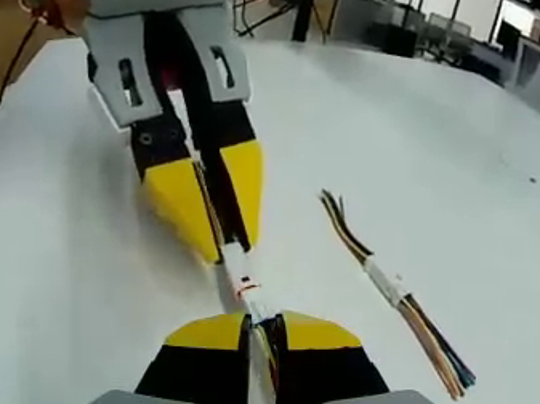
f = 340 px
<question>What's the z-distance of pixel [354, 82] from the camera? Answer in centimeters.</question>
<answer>48.7 cm</answer>
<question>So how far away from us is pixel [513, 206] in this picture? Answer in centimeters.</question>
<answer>28.8 cm</answer>
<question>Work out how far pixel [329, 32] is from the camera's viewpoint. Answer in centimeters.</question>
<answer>408.0 cm</answer>
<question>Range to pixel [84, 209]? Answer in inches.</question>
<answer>7.4 in</answer>
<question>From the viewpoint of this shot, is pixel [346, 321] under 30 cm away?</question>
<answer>Yep</answer>
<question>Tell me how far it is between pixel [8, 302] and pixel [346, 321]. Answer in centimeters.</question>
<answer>17.2 cm</answer>
